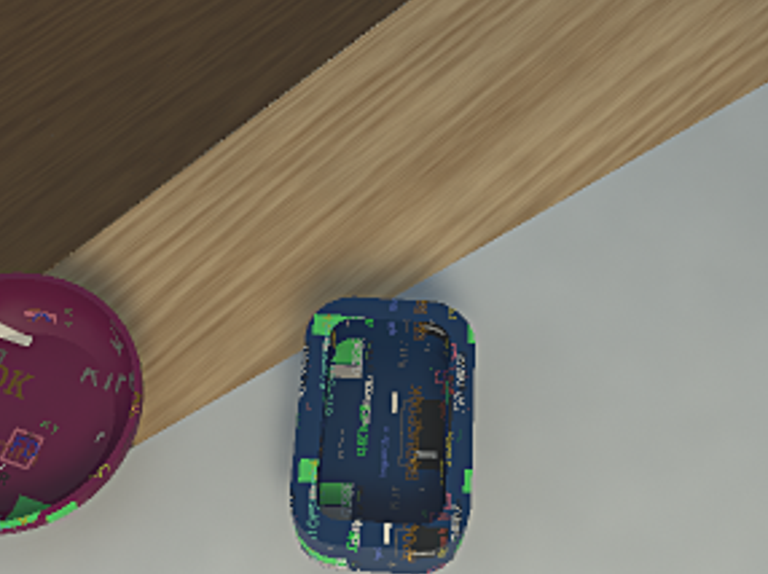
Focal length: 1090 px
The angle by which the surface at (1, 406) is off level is 0°.
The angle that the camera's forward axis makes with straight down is 29°.
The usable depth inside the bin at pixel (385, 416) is 23 mm.
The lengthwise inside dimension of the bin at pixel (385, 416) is 76 mm.
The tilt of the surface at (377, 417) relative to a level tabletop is 0°.
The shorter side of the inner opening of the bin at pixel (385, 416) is 44 mm.
